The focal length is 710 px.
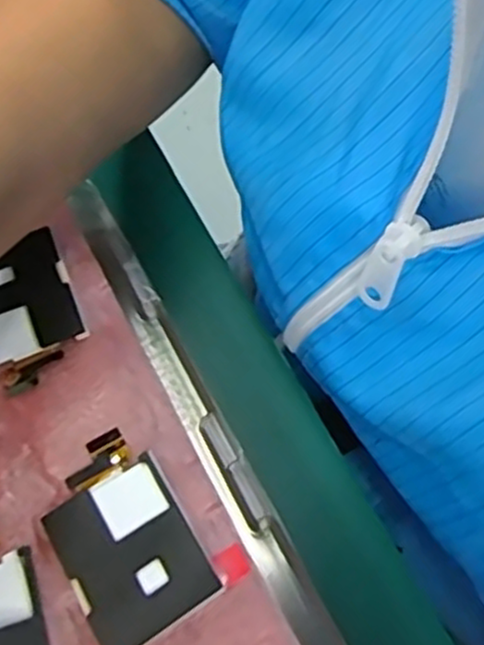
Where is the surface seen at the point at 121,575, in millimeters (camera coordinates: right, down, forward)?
(-33, 70, 214)

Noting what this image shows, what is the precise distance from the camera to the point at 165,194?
329mm

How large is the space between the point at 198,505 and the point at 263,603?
0.03m

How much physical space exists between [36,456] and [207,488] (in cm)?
5.2

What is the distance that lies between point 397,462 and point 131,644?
9.5cm

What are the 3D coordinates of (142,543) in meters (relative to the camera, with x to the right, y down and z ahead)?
(-0.027, 0.062, 0.217)

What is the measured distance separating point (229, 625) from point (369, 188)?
129 millimetres

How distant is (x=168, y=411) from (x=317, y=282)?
0.07 metres

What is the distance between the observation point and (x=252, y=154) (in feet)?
0.77

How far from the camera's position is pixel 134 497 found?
0.734 feet

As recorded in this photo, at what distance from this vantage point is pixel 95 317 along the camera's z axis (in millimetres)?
258

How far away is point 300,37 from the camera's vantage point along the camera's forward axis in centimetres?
20.7

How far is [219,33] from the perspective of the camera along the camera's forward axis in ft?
0.92

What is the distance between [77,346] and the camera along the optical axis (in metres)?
0.25

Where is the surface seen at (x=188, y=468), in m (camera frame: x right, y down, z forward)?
(-0.016, 0.045, 0.232)

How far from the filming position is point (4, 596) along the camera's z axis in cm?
21.5

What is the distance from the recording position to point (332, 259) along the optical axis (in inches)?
8.11

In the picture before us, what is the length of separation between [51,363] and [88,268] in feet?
0.13
